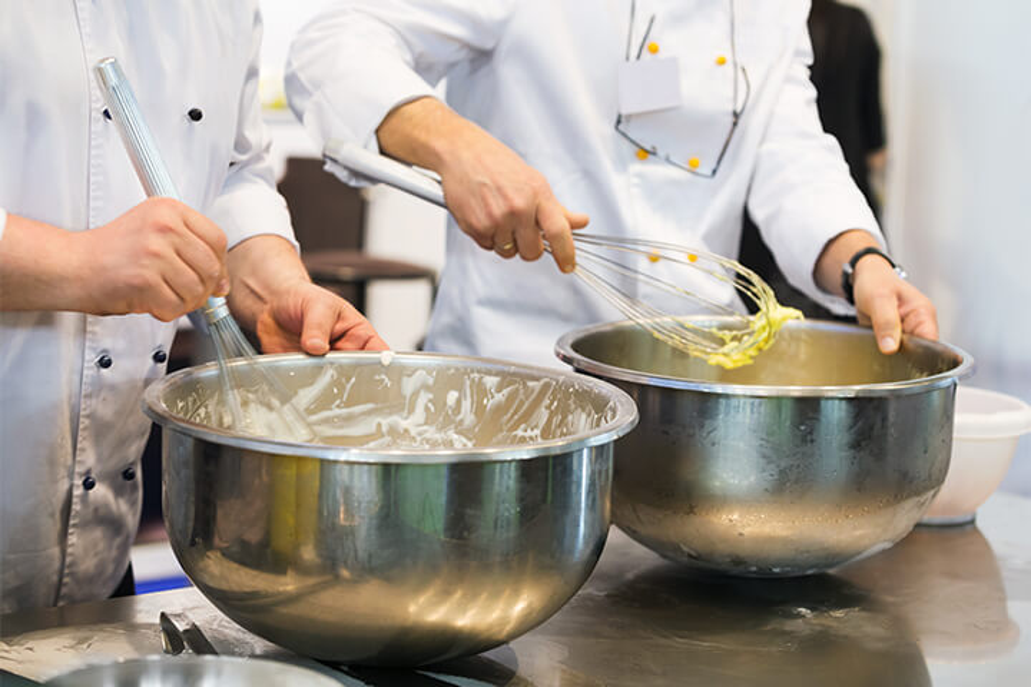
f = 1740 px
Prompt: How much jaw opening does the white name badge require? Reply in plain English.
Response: roughly 0.07 meters

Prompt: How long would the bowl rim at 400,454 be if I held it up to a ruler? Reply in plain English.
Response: It comes to about 0.34 meters.

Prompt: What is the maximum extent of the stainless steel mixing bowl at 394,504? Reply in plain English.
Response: close to 0.31 meters

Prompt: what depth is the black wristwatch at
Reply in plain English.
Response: The depth is 1.85 meters.

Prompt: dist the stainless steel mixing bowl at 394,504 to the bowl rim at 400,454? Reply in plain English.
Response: They're about 0.04 meters apart.

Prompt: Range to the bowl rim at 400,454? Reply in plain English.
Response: Looks like 1.16 meters.

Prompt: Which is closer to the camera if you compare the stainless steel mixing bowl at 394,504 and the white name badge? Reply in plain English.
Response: It's the stainless steel mixing bowl.

